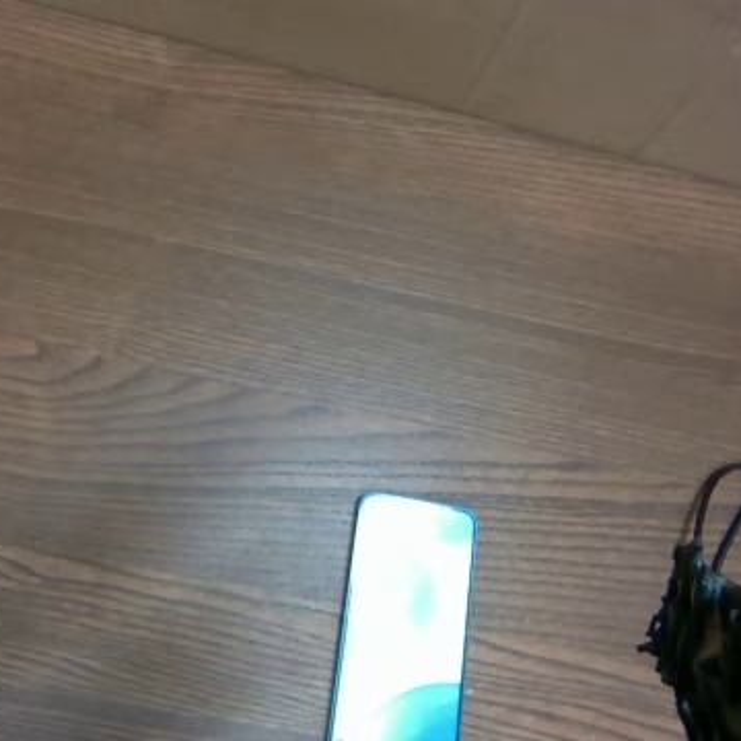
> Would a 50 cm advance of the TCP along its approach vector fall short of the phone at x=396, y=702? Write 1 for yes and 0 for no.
0
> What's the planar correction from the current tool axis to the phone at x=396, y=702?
Needs 5.6 cm right and 26.9 cm down to point at the phone at x=396, y=702.
